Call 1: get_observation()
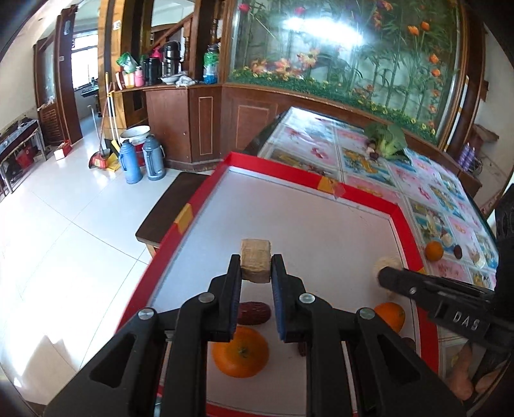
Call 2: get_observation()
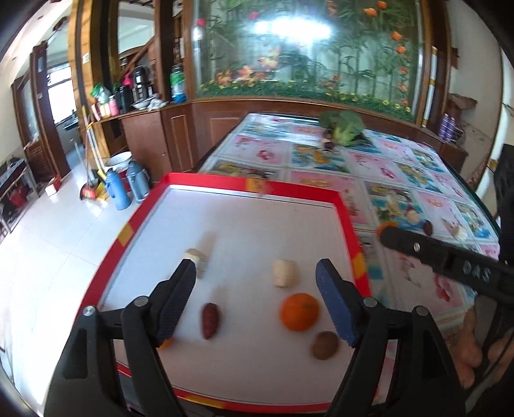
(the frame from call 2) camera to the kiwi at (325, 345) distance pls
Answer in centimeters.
11.6 centimeters

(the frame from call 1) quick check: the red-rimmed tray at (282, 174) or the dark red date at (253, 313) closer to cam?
the dark red date

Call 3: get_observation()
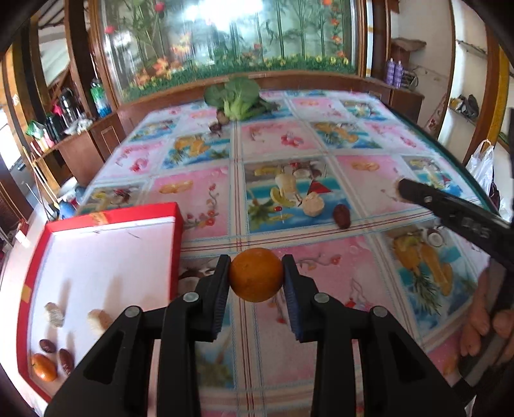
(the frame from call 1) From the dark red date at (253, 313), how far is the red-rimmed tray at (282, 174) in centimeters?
17.6 centimeters

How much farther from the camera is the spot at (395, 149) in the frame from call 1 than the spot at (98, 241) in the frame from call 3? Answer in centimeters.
21.8 centimeters

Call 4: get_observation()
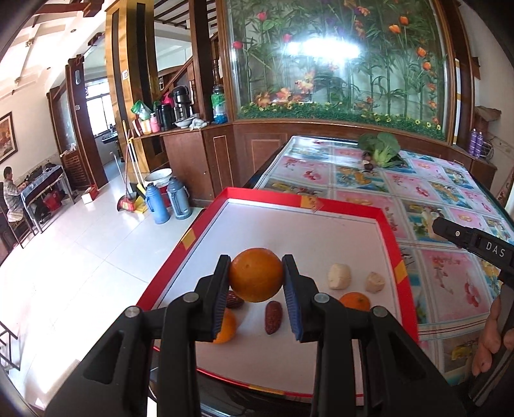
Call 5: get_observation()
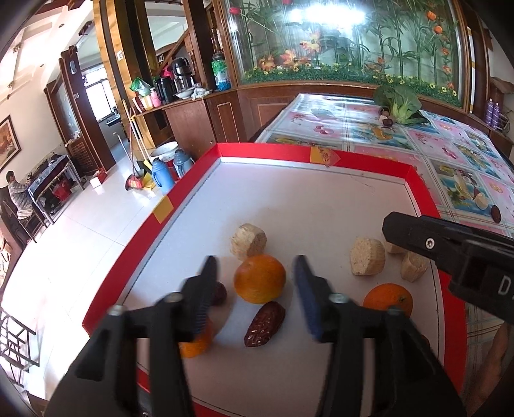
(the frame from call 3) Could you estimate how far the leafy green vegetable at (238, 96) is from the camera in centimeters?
36.1 centimeters

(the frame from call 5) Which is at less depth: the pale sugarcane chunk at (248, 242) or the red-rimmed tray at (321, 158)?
the pale sugarcane chunk

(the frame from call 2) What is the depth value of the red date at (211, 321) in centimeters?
13.4 centimeters

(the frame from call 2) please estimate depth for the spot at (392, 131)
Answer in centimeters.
108.2 centimeters

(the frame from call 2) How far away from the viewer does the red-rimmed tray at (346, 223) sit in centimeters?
22.0 centimeters

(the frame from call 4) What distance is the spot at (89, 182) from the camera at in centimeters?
245.2 centimeters

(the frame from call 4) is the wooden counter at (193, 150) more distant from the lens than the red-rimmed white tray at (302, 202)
yes

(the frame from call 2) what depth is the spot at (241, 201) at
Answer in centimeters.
26.7 centimeters

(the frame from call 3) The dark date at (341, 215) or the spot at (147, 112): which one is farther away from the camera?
the spot at (147, 112)

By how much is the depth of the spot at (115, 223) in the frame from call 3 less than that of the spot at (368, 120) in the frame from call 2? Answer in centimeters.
88.2 centimeters

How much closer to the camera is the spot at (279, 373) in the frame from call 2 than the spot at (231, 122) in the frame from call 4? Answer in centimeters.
123.1 centimeters

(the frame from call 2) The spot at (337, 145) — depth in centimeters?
46.2 centimeters

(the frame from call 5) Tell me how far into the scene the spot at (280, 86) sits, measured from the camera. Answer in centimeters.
107.4 centimeters

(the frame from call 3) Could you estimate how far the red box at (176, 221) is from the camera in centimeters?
18.5 centimeters

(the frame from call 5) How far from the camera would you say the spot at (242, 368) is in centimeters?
8.7 centimeters

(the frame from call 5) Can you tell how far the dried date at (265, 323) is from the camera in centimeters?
9.7 centimeters

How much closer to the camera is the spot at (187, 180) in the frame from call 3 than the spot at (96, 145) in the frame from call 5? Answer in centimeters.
201.0 centimeters

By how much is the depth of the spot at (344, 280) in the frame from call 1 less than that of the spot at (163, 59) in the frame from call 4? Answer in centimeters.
353.2 centimeters

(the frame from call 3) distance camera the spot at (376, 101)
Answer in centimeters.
46.5 centimeters

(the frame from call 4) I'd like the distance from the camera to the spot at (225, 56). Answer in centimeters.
109.1 centimeters

